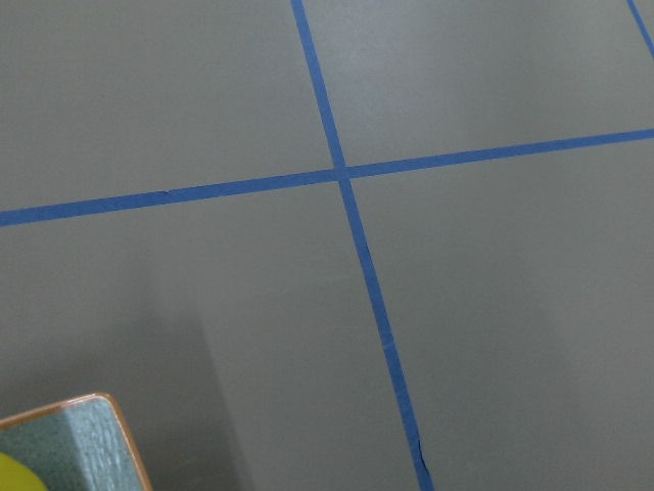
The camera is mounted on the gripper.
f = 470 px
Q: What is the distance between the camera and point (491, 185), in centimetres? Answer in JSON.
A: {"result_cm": 41.5}
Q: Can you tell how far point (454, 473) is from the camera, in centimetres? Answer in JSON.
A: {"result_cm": 33.9}
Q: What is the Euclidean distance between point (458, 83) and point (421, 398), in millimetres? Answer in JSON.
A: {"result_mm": 280}
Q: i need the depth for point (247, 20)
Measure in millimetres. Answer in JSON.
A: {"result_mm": 392}
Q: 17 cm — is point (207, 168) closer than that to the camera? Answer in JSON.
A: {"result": false}
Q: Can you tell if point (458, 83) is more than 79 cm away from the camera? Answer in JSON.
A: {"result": false}
